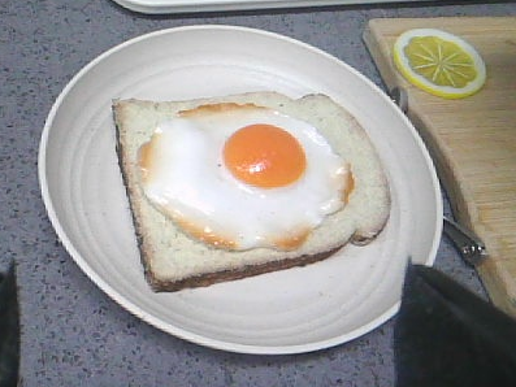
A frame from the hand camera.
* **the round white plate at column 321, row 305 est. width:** 195 mm
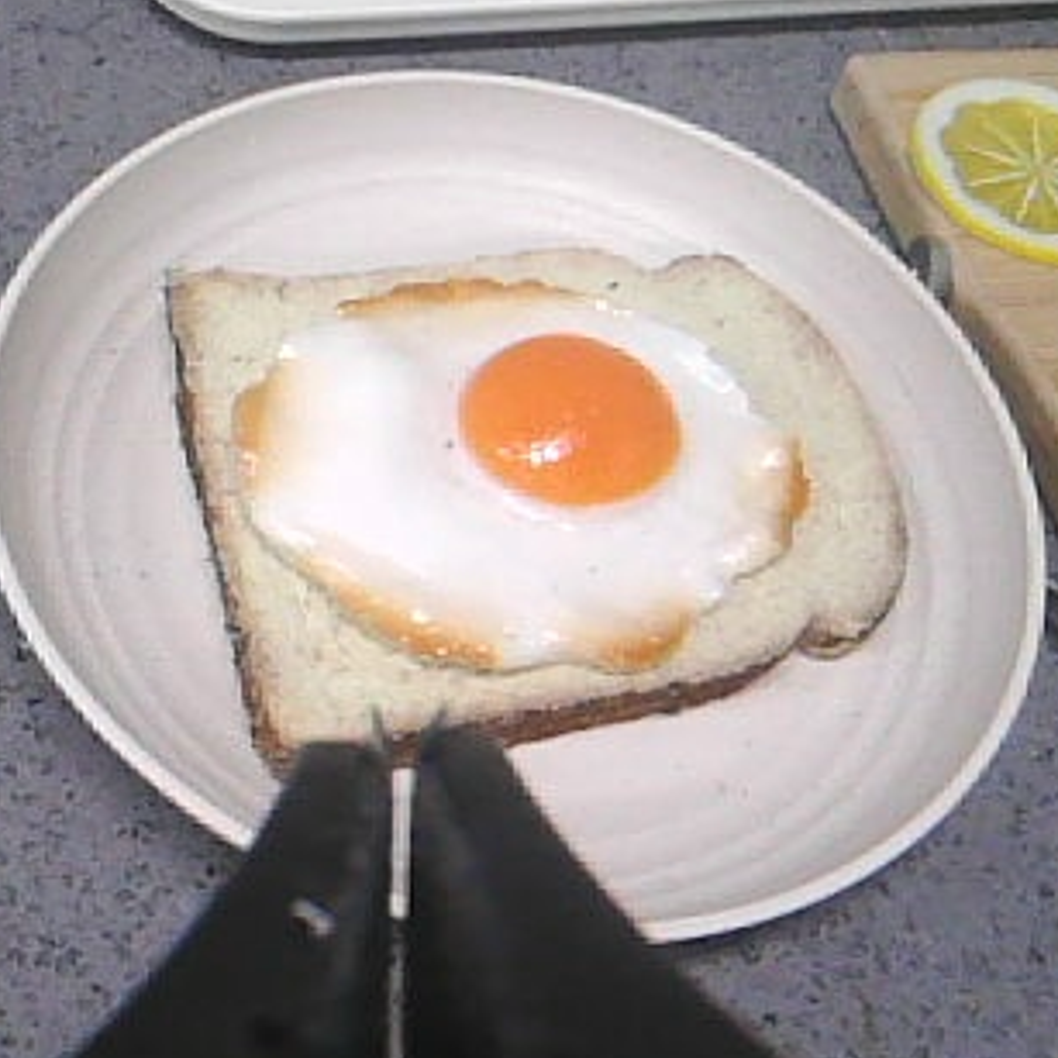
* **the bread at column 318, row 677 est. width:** 135 mm
